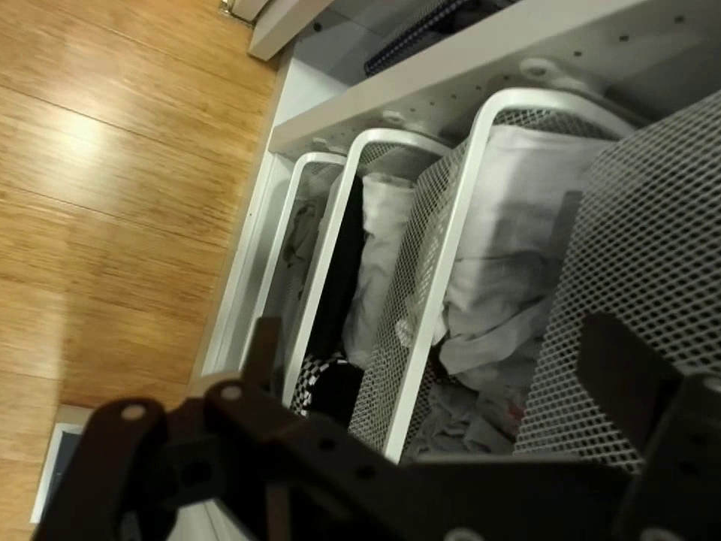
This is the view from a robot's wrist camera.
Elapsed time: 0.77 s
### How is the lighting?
Dim and uneven, with glare on the floor

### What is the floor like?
Light, glossy wood planks

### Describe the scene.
White mesh pull-out baskets holding folded clothes in white, grey and black are seen from above, set in a white cabinet. A light wooden floor is on the left. Dark gripper parts cover the bottom of the view.

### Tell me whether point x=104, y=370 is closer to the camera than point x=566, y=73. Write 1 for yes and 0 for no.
0

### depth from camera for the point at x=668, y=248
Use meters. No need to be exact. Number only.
0.28

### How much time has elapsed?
The elapsed time is 0.77 s.

